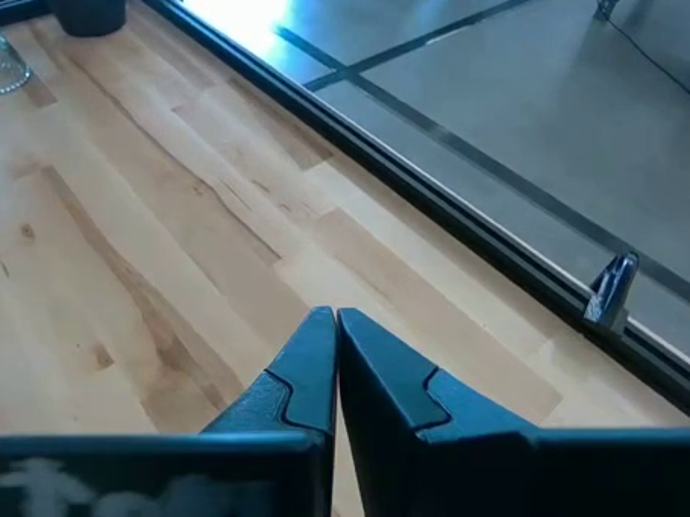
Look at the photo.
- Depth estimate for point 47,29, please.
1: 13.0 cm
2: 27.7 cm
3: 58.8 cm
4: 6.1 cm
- 3
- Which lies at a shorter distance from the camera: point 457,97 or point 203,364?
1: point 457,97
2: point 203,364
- 2
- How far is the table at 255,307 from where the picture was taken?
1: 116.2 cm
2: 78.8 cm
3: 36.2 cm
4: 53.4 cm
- 3
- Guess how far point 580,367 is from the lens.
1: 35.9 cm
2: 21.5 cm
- 1
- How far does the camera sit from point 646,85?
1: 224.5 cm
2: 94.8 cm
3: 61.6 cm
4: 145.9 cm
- 1
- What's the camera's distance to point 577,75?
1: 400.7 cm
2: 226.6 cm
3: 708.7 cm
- 2
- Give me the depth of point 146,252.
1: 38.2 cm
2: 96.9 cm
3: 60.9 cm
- 1
